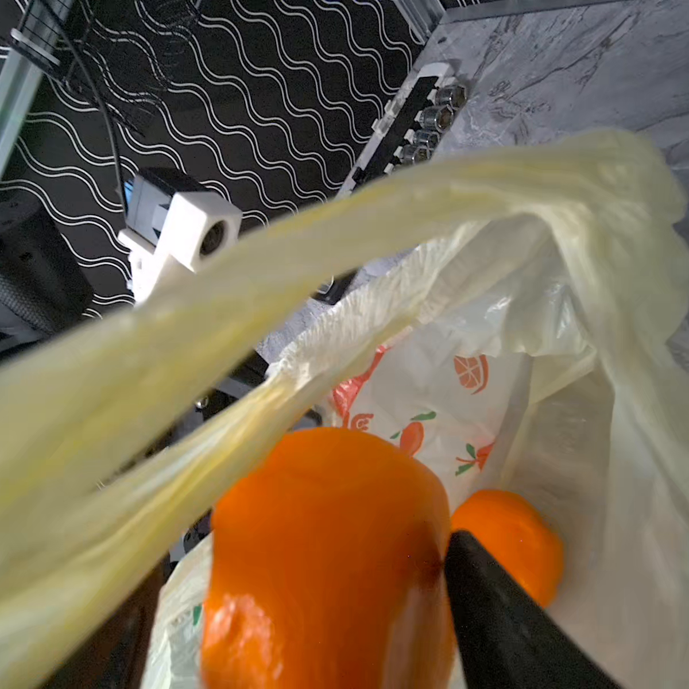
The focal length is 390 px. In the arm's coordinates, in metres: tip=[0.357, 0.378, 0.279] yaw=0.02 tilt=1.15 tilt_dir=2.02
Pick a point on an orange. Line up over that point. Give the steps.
Orange: at (518, 537)
Where the gripper would land: (550, 568)
Gap right in the picture ~ -0.010 m
Gap up in the picture ~ 0.015 m
Picture right, in the arm's axes = (cos(yaw), sin(yaw)) = (cos(0.02), sin(0.02)) = (1.000, 0.020)
Picture up, in the arm's axes = (-sin(yaw), cos(yaw)) = (-0.020, 1.000)
Move = gap right * picture right + gap up * picture up = -0.010 * (1.000, 0.020) + 0.015 * (-0.020, 1.000) = (-0.010, 0.015) m
Target = tip + move = (0.357, 0.378) + (-0.010, 0.015) = (0.347, 0.393) m
Distance to move = sqrt((-0.010)**2 + 0.015**2) = 0.018 m
Lined up before the move (within 0.02 m)? 0.018 < 0.02, so yes
